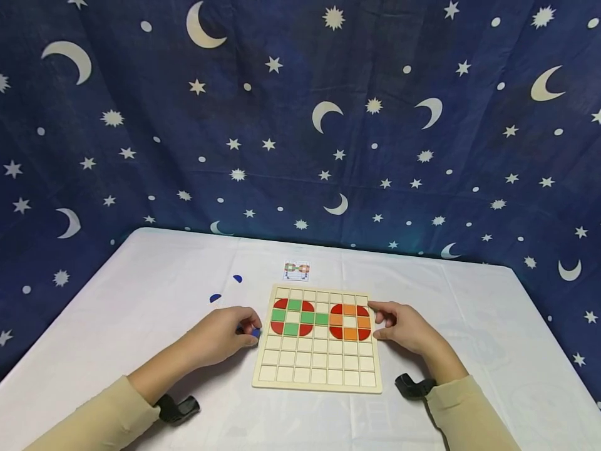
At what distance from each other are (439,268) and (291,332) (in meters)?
0.434

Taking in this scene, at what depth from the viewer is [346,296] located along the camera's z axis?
2.121 feet

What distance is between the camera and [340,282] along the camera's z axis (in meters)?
0.681

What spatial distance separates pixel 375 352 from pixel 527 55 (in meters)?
0.669

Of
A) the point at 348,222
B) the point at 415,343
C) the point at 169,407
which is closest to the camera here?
the point at 169,407

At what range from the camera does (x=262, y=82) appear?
54.2 cm

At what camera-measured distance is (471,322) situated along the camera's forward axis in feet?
2.022

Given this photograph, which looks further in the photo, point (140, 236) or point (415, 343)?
point (140, 236)

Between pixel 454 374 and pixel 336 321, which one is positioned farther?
pixel 336 321

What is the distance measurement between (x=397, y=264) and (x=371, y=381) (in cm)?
33.3

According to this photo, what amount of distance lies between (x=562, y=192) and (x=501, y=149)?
0.175 meters

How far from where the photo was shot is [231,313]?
0.495 m

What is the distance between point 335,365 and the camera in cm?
52.7

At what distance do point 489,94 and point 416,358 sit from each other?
59.1 centimetres

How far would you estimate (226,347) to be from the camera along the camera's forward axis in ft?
1.522

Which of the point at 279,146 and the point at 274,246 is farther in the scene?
the point at 274,246

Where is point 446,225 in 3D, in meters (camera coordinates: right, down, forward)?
(0.390, 0.001, 0.740)

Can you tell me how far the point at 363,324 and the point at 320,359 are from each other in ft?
0.390

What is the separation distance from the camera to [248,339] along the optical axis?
1.711ft

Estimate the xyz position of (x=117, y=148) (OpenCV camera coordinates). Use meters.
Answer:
(-0.361, -0.171, 0.630)

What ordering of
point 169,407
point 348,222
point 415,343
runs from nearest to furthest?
point 169,407 → point 415,343 → point 348,222

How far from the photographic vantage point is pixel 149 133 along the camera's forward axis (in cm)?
61.5

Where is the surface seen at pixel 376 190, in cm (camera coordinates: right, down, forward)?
(18.7, -9.4, 69.7)
